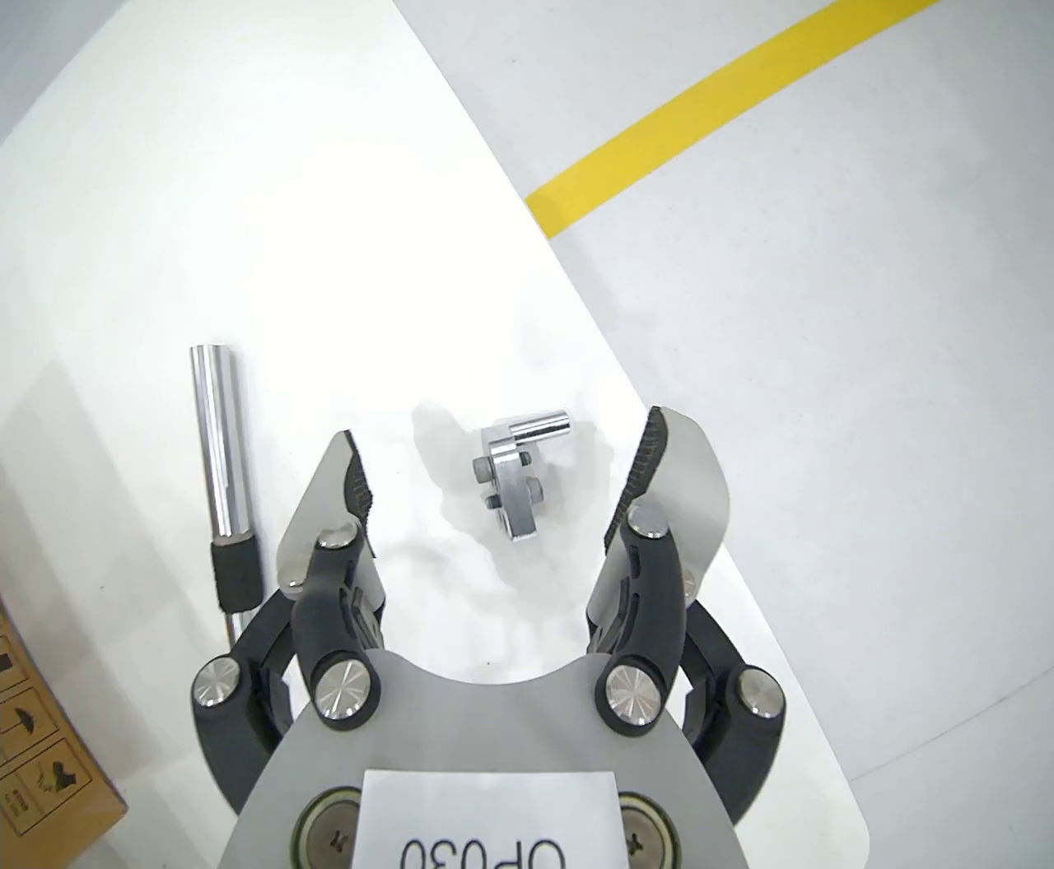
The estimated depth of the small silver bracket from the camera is 141 millimetres.
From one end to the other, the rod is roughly 121 millimetres.
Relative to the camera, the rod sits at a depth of 172 millimetres.
